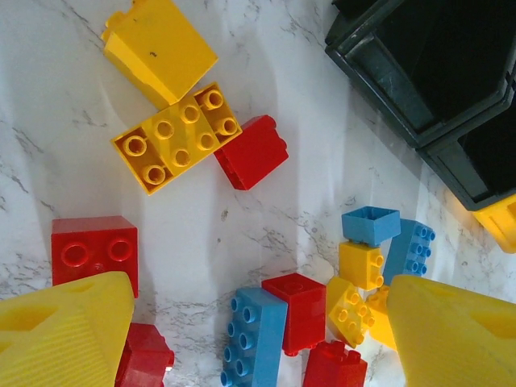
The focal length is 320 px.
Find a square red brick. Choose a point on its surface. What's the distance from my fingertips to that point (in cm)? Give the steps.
Where the fingertips would meet: at (260, 290), depth ~ 9.5 cm
Square red brick: at (297, 306), depth ~ 19.7 cm
Ahead = object depth - fingertip depth = 19.7 - 9.5 = 10.2 cm
Right of the fingertips ~ 2.4 cm
Down from the fingertips ~ 4.2 cm
Straight-line distance = sqrt(ahead**2 + right**2 + down**2) = sqrt(10.2**2 + 2.4**2 + 4.2**2) = 11.3 cm
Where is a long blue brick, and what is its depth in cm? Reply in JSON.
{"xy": [254, 334], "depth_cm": 18.5}
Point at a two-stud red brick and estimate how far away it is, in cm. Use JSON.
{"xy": [96, 252], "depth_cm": 12.6}
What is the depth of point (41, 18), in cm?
14.2
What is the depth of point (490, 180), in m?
0.31
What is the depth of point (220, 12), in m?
0.19
